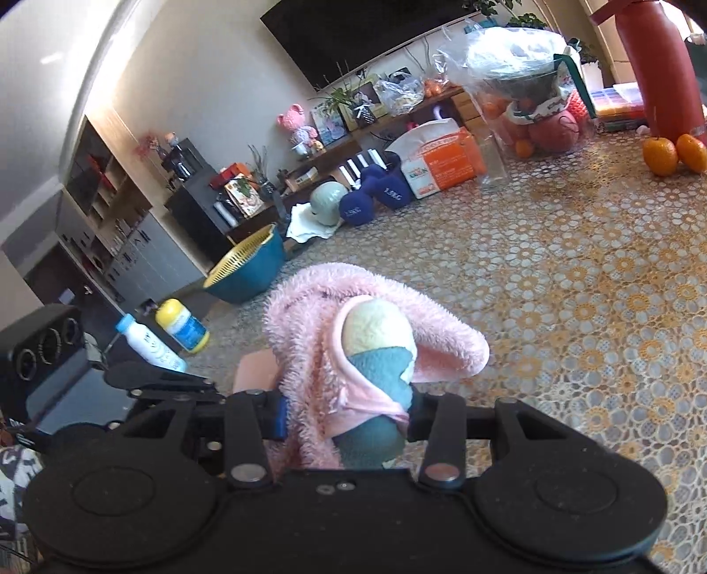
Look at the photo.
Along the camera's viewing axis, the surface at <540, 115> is 366 mm out.
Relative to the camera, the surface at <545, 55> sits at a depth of 309 mm.
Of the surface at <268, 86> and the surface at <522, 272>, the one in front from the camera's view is the surface at <522, 272>.
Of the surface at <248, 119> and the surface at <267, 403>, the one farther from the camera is the surface at <248, 119>.
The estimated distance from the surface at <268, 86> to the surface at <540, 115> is 2143 mm.
